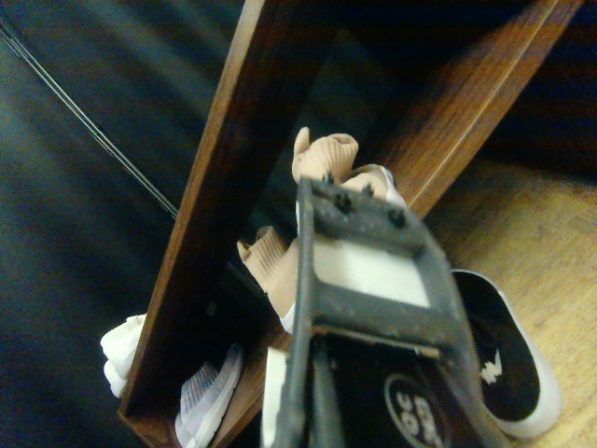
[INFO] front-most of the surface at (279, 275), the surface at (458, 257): the surface at (279, 275)
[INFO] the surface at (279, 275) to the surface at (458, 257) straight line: 17.2 centimeters
